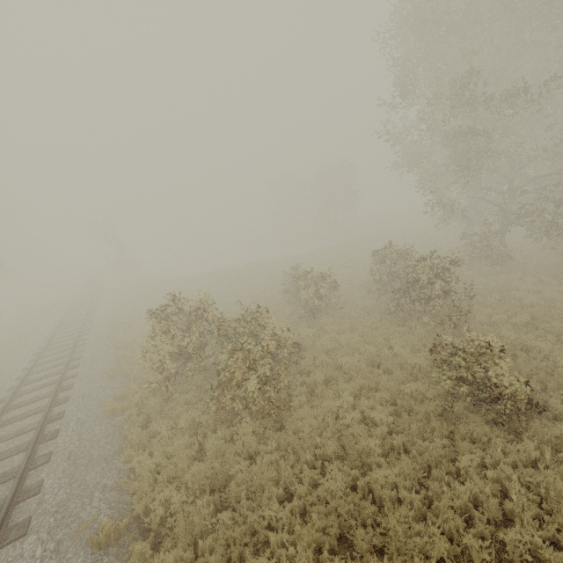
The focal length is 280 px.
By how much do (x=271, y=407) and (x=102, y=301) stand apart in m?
24.0

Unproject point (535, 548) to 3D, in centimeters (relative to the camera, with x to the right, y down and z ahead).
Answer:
(399, 420, 443)

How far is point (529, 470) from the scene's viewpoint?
5391mm

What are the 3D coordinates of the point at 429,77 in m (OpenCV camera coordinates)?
(8.71, -11.97, 16.55)

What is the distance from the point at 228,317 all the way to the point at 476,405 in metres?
7.57

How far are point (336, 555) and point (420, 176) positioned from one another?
22.6m

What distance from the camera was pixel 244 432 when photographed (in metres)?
7.50

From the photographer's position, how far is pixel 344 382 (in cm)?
854

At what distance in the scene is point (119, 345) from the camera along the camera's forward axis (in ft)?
48.6

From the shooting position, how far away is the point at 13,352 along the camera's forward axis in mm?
17234

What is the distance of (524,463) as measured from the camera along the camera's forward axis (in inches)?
222

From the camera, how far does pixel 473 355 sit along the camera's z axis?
662cm

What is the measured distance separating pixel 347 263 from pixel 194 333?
1786 cm

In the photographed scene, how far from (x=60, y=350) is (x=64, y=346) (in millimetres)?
706

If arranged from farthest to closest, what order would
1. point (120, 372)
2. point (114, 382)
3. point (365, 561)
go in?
point (120, 372) → point (114, 382) → point (365, 561)

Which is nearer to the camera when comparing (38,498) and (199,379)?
(38,498)

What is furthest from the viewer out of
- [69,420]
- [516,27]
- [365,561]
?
[516,27]

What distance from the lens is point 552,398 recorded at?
6969mm

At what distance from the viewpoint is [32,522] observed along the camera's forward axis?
5730mm

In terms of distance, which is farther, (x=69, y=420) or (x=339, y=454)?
(x=69, y=420)

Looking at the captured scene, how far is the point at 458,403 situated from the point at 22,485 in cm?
1056

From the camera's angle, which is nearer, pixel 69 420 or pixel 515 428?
pixel 515 428
